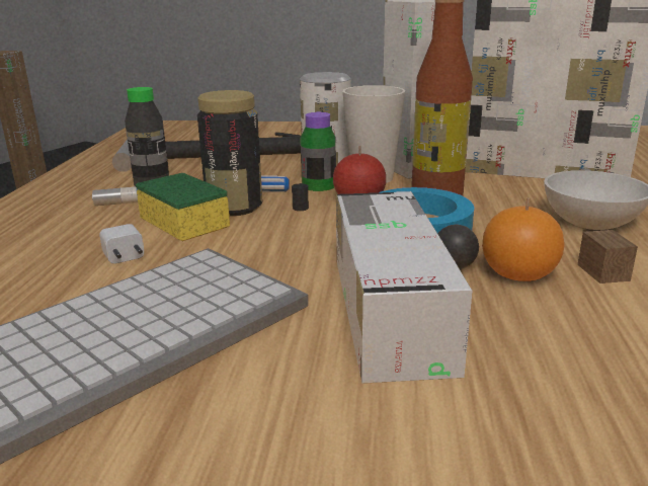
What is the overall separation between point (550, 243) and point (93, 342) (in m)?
0.351

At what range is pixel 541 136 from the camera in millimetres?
762

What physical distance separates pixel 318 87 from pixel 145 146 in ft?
0.737

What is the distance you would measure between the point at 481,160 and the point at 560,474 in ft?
1.748

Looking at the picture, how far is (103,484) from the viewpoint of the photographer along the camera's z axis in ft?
1.052

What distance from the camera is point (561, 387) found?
1.280 feet

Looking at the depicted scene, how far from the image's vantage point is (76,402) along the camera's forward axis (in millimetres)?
361

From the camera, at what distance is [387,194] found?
1.752ft

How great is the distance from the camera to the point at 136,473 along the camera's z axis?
32.7 centimetres

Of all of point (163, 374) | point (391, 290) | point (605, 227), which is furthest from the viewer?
point (605, 227)

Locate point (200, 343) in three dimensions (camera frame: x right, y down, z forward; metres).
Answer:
(-0.083, 0.068, 0.417)

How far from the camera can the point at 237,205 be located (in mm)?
664

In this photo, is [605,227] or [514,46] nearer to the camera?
[605,227]

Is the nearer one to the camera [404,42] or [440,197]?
[440,197]

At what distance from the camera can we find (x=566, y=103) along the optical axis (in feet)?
2.422

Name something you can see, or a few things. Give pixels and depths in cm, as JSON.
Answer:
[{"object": "plug", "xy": [122, 243], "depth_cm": 56.3}, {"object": "cup", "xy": [374, 122], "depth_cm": 72.9}, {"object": "battery", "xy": [114, 195], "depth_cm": 70.4}, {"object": "block", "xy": [606, 256], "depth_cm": 50.8}]

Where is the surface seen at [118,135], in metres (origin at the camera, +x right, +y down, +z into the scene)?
(-0.343, -0.180, 1.028)

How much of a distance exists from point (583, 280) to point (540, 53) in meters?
0.329
